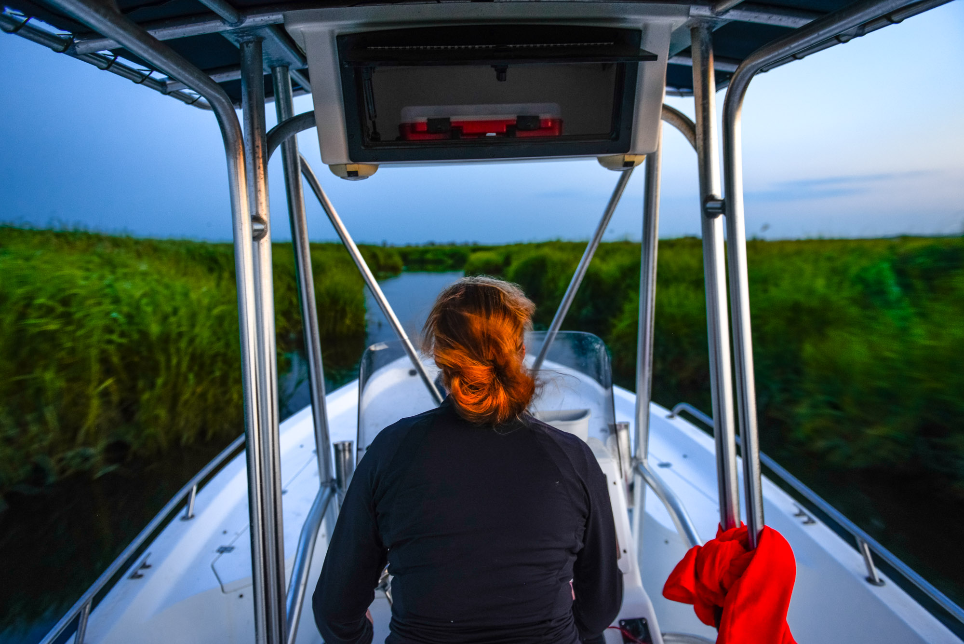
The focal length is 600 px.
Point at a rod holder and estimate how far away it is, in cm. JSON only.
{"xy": [624, 457], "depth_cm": 189.5}
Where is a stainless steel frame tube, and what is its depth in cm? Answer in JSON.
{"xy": [713, 278], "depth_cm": 126.2}
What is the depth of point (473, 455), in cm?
102.7
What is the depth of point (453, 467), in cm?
101.3
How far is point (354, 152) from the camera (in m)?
1.200
